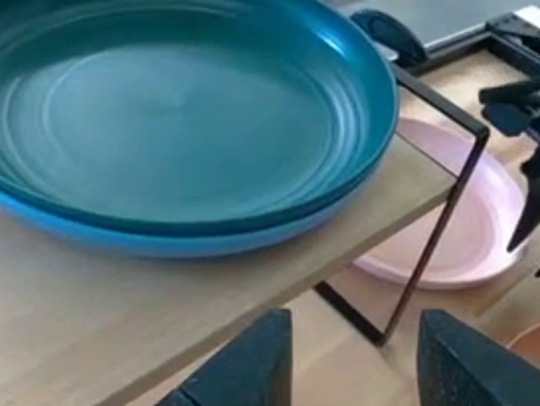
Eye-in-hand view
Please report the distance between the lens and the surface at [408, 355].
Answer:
Around 42.0cm
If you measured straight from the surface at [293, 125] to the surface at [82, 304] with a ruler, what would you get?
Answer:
Around 12.5cm
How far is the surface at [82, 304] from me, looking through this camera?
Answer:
Around 23.3cm
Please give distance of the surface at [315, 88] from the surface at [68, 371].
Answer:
Around 17.7cm
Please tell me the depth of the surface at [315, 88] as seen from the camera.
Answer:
Around 31.8cm
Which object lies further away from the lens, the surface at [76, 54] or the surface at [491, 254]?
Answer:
The surface at [491, 254]
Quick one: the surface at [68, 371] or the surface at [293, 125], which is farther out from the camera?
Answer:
The surface at [293, 125]
